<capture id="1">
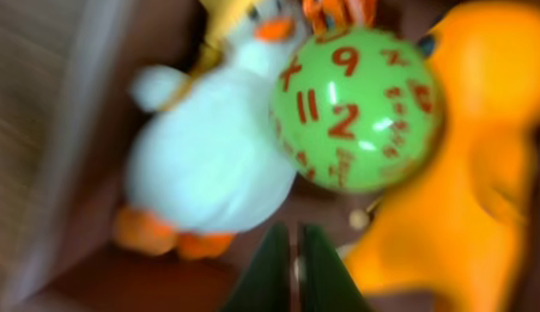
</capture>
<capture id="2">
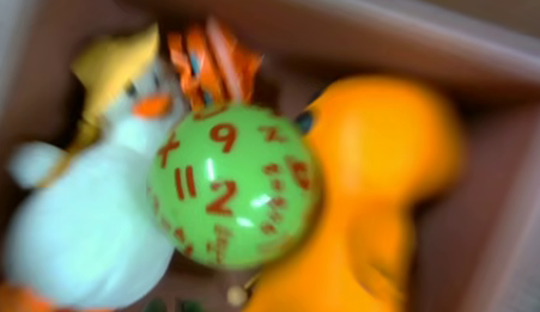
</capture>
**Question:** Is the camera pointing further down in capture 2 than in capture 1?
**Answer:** no

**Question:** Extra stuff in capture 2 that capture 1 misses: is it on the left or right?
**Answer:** right

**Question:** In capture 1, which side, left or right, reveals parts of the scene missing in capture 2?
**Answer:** left

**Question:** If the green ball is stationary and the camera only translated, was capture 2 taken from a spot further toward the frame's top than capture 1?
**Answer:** yes

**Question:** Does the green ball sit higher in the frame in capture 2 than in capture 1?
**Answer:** no

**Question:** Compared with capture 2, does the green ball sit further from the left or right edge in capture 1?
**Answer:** left

